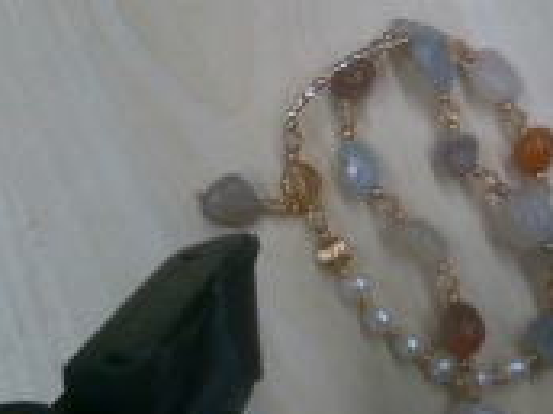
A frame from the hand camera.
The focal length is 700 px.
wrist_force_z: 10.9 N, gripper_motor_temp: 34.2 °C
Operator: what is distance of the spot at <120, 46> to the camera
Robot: Estimated at 5.6 inches.
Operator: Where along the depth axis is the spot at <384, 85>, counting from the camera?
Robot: It's roughly 5.2 inches from the lens.
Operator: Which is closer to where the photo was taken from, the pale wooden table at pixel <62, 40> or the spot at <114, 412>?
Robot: Pretty sure it's the spot at <114, 412>.
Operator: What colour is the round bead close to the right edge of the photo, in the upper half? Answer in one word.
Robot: Orange
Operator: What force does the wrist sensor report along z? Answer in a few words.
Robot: 10.9 N
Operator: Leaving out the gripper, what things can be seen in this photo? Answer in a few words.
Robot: Beaded jewellery on a pale wooden surface
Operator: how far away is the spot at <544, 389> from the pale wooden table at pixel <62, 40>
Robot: Best guess: 4.4 inches.
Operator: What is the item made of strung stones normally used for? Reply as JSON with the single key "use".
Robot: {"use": "worn as jewellery"}
